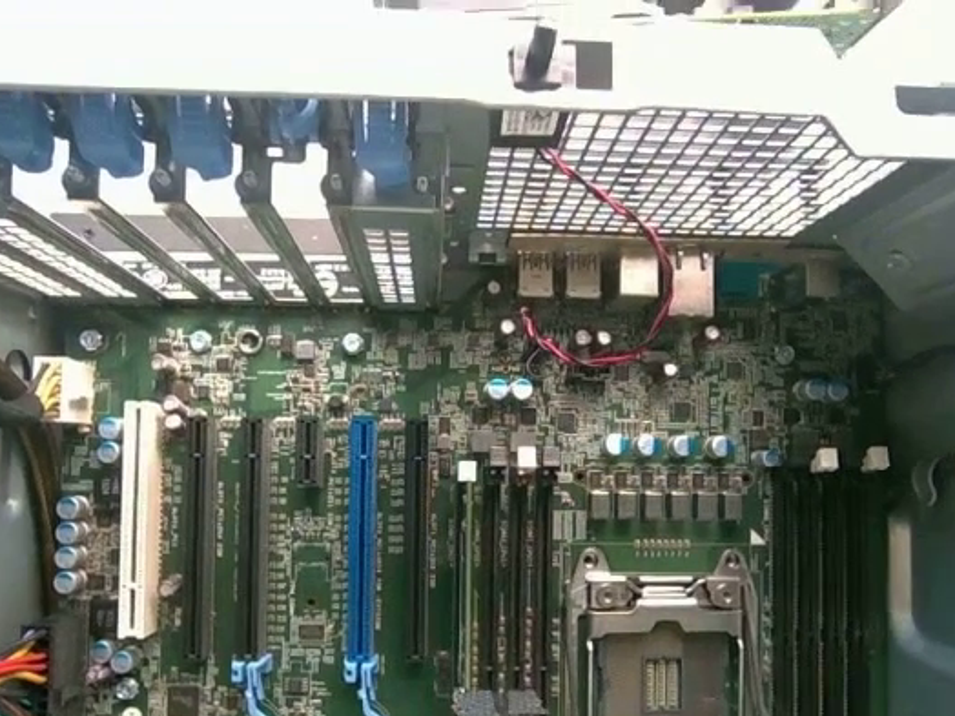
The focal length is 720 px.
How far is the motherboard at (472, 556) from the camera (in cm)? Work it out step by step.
Physical span ≈ 27.4 cm
Opposite edges: (57, 588), (773, 534)
Span in the image = √((773 - 57)² + (588 - 534)²) = 718 px
Distance = focal length × physical span / span in the image = 720 × 27.4 / 718 = 27.5 cm
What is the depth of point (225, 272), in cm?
23.5
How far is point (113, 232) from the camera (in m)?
0.20
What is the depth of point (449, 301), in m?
0.28
